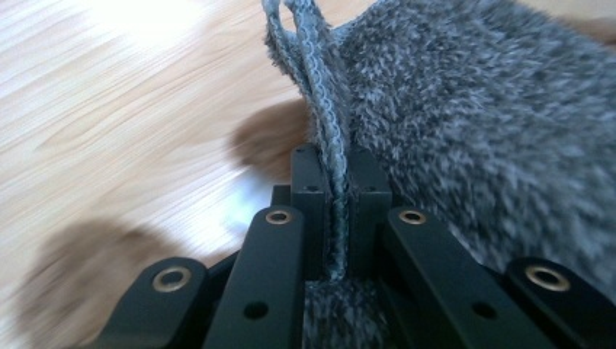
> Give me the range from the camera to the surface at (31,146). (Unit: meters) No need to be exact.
around 0.20 m
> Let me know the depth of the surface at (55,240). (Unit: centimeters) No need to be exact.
around 18 cm
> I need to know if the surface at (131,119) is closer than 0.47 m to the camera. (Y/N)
Y
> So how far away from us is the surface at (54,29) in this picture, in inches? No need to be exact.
around 9 in
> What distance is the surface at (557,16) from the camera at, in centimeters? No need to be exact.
around 27 cm
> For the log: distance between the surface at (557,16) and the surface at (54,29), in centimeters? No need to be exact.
around 41 cm
